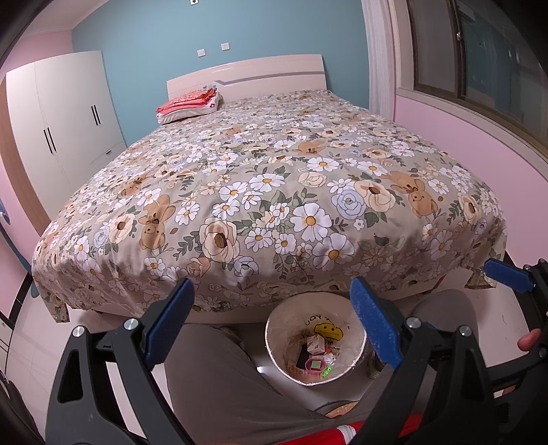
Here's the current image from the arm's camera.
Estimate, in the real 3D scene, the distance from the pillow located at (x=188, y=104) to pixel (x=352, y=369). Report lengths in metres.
The distance is about 2.096 m.
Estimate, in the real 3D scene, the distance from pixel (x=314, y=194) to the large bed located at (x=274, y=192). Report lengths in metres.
The distance is about 0.084 m.
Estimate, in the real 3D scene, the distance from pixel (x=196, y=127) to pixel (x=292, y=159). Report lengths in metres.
The distance is about 1.026 m.
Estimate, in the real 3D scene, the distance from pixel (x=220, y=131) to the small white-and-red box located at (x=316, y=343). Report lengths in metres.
The distance is about 1.019 m.
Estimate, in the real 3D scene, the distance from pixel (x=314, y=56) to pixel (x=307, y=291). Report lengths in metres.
The distance is about 2.314 m.
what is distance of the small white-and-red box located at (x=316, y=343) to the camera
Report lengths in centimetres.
It's roughly 60.4 cm from the lens.
